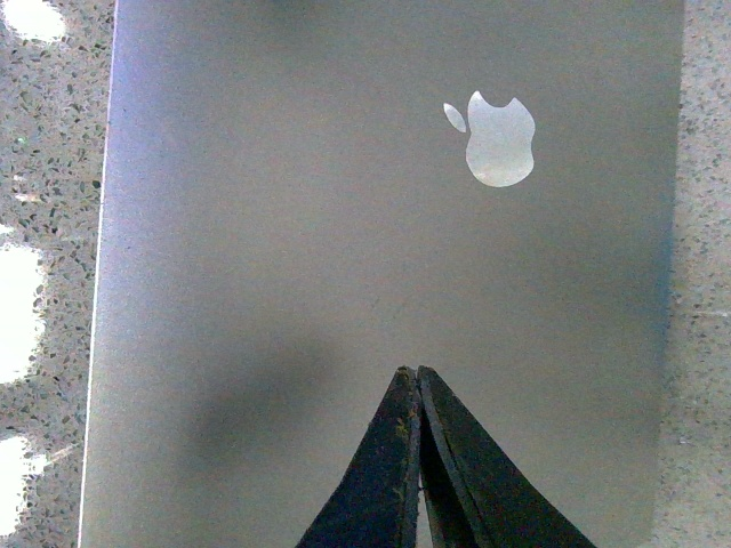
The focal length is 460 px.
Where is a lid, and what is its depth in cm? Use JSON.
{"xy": [344, 228], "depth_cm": 15.7}
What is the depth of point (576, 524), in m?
0.195
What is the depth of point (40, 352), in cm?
15.4
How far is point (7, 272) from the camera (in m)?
0.153
